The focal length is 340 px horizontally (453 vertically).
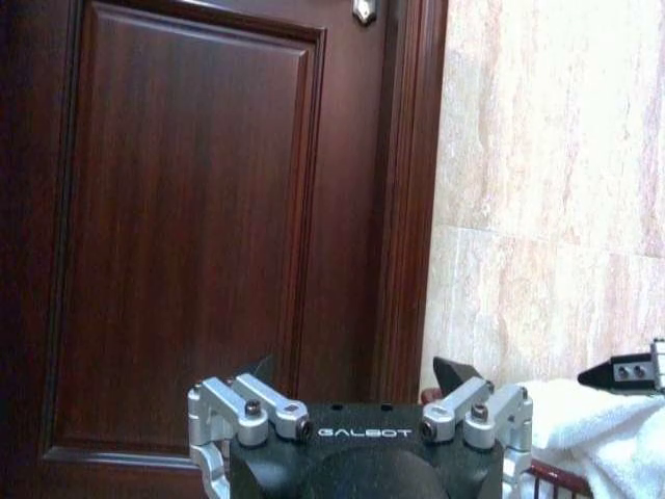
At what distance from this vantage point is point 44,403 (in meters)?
0.58

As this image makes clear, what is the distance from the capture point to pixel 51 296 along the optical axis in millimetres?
577

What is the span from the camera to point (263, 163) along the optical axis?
62.5 centimetres

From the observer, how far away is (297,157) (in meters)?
0.63

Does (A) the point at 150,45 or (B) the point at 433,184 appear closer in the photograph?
(B) the point at 433,184

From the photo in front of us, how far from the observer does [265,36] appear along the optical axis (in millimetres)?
628

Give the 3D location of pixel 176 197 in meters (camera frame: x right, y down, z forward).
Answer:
(-0.294, -0.076, 0.605)

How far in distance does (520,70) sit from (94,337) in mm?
824

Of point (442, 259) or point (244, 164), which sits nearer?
point (442, 259)

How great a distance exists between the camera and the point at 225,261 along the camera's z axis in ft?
2.02

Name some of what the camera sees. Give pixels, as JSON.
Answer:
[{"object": "towel", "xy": [592, 438]}]

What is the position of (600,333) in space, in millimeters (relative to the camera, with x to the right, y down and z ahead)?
(464, 107, 598)

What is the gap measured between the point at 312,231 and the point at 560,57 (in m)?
0.50

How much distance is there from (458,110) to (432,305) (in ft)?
0.82

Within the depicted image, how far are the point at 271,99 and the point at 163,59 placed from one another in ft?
0.65

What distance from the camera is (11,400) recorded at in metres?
0.57

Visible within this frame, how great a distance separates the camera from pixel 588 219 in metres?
0.60
